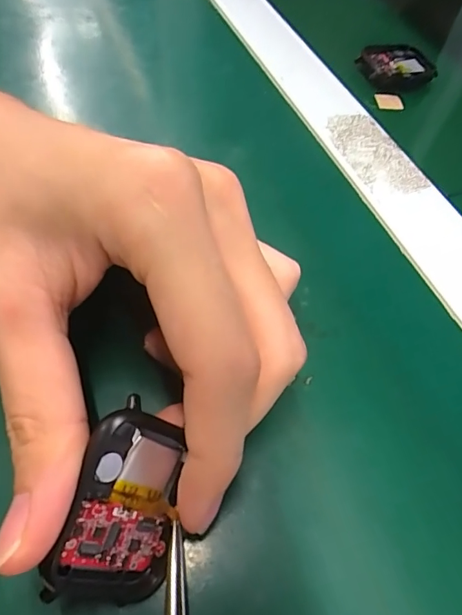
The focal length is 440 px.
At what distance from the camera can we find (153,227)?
0.102 metres

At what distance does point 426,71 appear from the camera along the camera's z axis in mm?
281

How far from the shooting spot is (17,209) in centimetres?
11.8

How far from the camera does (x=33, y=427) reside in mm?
105

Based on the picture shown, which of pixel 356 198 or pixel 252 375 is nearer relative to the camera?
pixel 252 375

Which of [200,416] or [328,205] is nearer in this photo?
[200,416]

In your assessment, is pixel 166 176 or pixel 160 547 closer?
pixel 166 176

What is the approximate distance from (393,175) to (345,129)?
4.1 cm

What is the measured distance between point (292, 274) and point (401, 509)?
4.49 inches

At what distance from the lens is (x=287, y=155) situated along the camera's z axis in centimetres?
22.4

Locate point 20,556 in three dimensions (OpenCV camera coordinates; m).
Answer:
(-0.044, 0.053, 0.094)

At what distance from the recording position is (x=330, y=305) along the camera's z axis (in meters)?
0.182

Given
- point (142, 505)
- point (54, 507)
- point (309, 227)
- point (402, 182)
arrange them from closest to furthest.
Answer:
point (54, 507) → point (142, 505) → point (309, 227) → point (402, 182)

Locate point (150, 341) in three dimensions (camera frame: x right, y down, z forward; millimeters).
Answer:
(-27, 11, 148)

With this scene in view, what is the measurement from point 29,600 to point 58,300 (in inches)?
3.17

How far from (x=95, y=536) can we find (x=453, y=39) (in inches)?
30.55

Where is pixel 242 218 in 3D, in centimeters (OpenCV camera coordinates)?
(0.3, -2.5, 12.6)

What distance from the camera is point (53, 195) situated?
11.3cm

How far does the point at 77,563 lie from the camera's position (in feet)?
0.348

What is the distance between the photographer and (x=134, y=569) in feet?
0.388

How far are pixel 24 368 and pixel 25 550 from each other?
0.041 metres

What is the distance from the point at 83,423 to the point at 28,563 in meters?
0.031

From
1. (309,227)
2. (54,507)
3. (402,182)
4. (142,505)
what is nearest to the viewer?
(54,507)
